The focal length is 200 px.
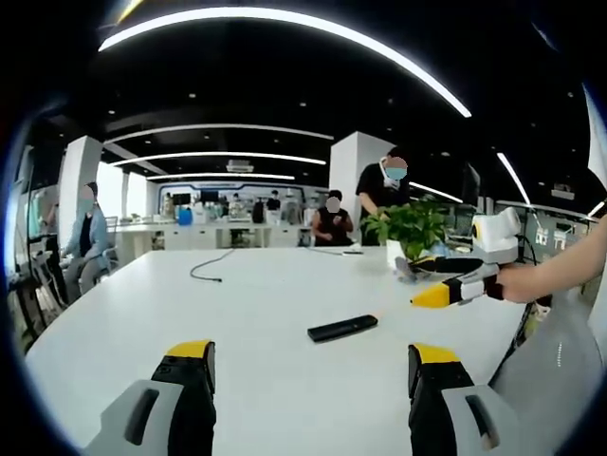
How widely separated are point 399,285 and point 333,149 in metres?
3.883

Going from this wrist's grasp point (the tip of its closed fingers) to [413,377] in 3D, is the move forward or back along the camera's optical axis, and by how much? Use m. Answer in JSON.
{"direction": "back", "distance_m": 0.046}

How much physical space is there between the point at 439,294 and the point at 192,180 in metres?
6.047

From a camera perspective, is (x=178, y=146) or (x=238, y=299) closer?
(x=238, y=299)

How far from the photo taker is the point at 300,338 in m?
0.337

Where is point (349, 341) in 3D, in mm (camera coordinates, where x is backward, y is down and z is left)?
(-332, 173, -64)

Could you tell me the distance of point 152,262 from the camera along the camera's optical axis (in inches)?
26.73

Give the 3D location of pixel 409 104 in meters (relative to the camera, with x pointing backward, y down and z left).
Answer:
(-2.174, -2.097, -1.404)

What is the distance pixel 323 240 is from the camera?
2.451 meters

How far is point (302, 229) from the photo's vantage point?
9.598 feet

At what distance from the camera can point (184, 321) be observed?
0.331m

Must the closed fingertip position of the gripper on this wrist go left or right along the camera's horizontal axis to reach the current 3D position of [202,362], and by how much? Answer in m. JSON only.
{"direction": "left", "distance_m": 0.050}

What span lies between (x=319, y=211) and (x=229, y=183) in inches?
137.83

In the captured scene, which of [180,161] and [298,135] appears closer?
[298,135]

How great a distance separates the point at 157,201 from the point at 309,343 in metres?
6.323

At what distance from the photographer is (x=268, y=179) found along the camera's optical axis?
498.7 cm

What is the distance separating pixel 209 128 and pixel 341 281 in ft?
13.425

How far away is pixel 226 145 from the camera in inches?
158.40

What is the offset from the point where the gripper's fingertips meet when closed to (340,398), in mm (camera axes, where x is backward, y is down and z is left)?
(-76, 143, -36)

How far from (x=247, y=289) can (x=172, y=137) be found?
4.536 metres

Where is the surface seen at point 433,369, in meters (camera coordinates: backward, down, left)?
(-0.070, 0.059, -0.057)

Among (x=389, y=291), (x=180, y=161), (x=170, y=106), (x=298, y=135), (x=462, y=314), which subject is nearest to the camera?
(x=462, y=314)

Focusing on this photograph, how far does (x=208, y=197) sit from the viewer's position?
4.653 meters

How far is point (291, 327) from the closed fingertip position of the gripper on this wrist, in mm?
276

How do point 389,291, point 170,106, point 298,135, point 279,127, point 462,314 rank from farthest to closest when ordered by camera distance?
point 298,135 > point 279,127 > point 170,106 > point 389,291 > point 462,314

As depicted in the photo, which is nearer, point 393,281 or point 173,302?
point 173,302

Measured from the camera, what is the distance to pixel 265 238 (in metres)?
3.020
